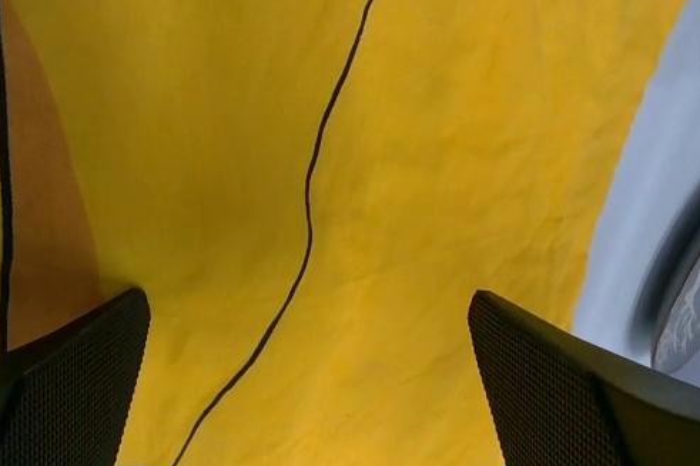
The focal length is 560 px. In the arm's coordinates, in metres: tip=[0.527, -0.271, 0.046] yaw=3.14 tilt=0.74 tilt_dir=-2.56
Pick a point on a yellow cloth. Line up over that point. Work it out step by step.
Yellow cloth: at (525, 7)
Where the gripper would land: (271, 272)
Offset right in the image ≈ 0.102 m
Offset up in the image ≈ 0.065 m
Image right, in the arm's axes = (cos(yaw), sin(yaw)) = (cos(3.14), sin(3.14)) = (-1.000, 0.002)
Image up, in the arm's axes = (-sin(yaw), cos(yaw)) = (-0.002, -1.000)
Move = offset right × image right + offset up × image up = 0.102 × (-1.000, 0.002) + 0.065 × (-0.002, -1.000) = (-0.102, -0.065) m
Goal = tip + move = (0.527, -0.271) + (-0.102, -0.065) = (0.425, -0.336) m
Distance to move = √((-0.102)² + (-0.065)²) = 0.121 m
Already lined up (within 0.02 m)? 0.121 ≥ 0.02, so no
